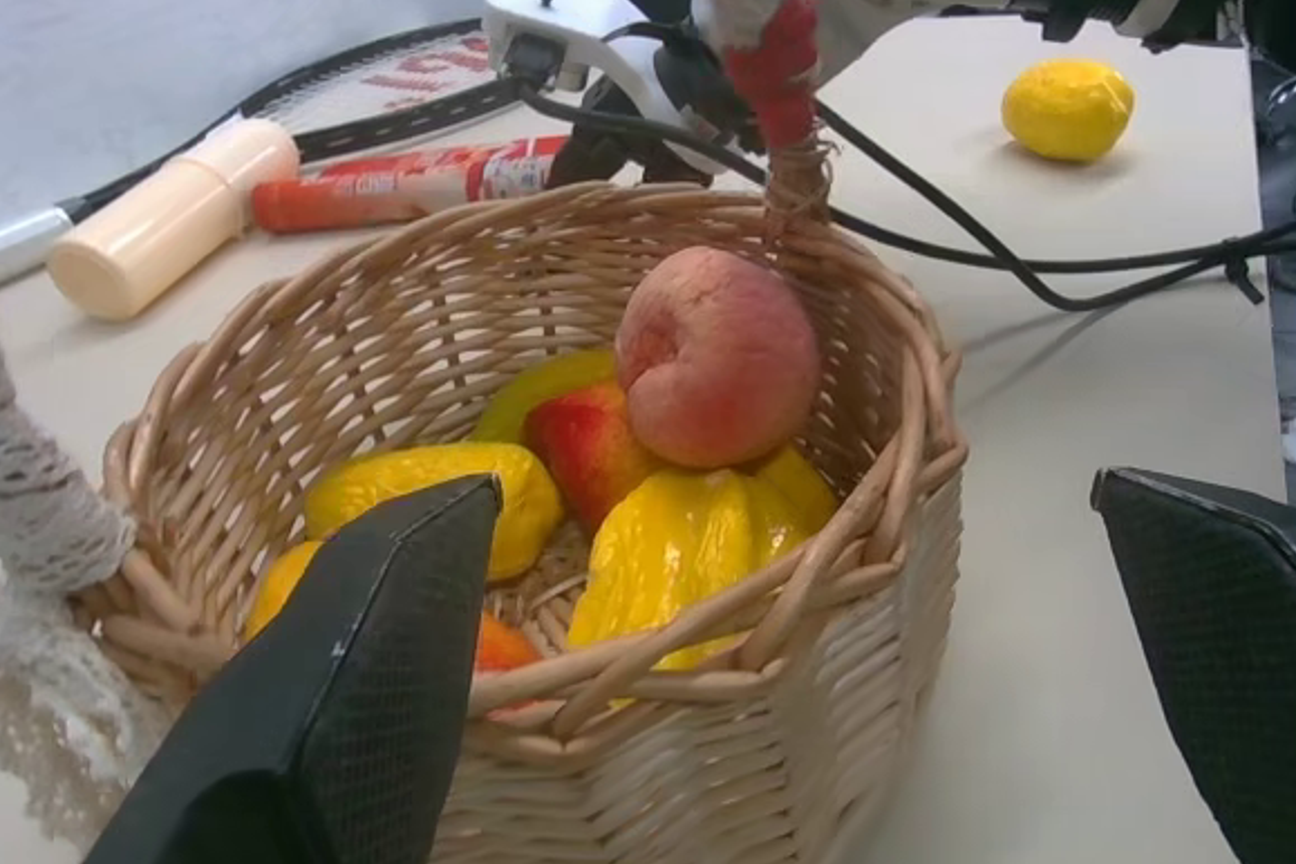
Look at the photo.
- gripper aperture needed for the pink-red peach at pixel (715, 350)?
[A] 3.6 inches [B] 11.4 inches [C] 2.0 inches [D] 6.4 inches
- C
- How far off is the pink-red peach at pixel (715, 350) from the bumpy yellow lemon-like fruit at pixel (1068, 108)?
[A] 53.3 inches [B] 25.8 inches [C] 12.5 inches
- C
- Given the bumpy yellow lemon-like fruit at pixel (1068, 108) and the pink-red peach at pixel (715, 350), return the one farther from the camera.
[A] the bumpy yellow lemon-like fruit [B] the pink-red peach
- A
- The bumpy yellow lemon-like fruit at pixel (1068, 108): how wide?
[A] 2.5 inches [B] 1.2 inches
- A
